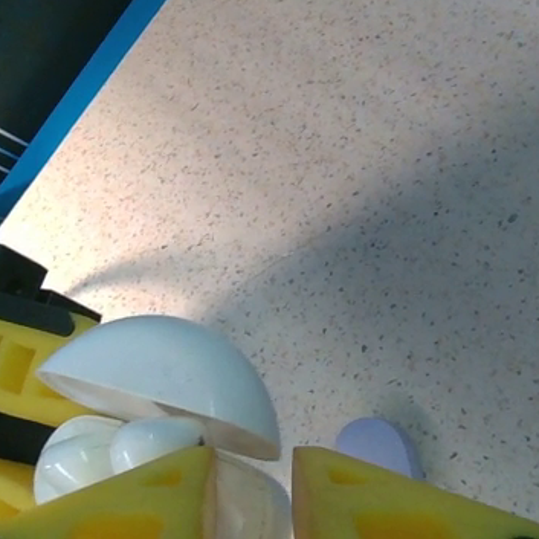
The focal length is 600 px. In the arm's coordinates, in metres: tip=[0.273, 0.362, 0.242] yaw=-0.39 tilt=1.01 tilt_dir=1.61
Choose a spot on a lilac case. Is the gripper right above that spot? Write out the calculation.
Lilac case: at (377, 446)
Spot straight below the gripper: (269, 478)
Offset right in the picture ≈ -0.063 m, ignoring height (the point only appears right of the landing spot because of the viewpoint)
Offset up in the picture ≈ 0.027 m
Picture right, in the arm's axes = (cos(yaw), sin(yaw)) = (cos(-0.39), sin(-0.39)) = (0.925, -0.380)
Picture up, in the arm's axes = (-sin(yaw), cos(yaw)) = (0.380, 0.925)
Move = offset right × picture right + offset up × picture up = -0.063 × (0.925, -0.380) + 0.027 × (0.380, 0.925) = (-0.048, 0.049) m
Goal = tip + move = (0.273, 0.362) + (-0.048, 0.049) = (0.225, 0.411) m
Length of the move = √((-0.048)² + 0.049²) = 0.069 m
Lined up (within 0.02 m)? 0.069 ≥ 0.02, so no
